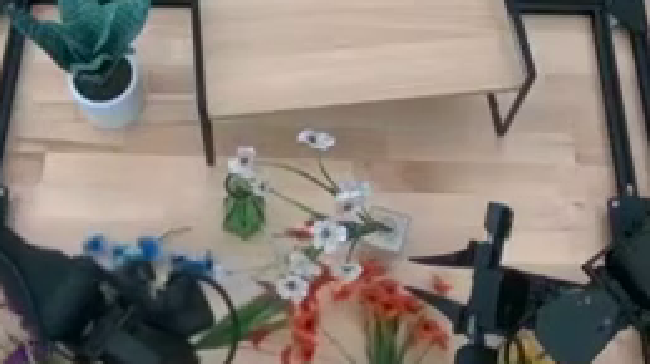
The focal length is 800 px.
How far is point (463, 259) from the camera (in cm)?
82.6
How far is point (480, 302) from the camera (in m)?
0.756
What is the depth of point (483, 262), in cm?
81.8
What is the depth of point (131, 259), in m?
0.869
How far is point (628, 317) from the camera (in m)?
0.732
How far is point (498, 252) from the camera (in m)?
0.829
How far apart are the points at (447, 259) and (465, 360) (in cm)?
10.3
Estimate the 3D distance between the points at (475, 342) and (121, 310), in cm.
36.3
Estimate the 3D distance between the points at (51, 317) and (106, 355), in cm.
6.8
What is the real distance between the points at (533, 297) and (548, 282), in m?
0.023
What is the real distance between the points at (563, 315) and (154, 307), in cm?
39.1
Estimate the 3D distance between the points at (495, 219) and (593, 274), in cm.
10.9
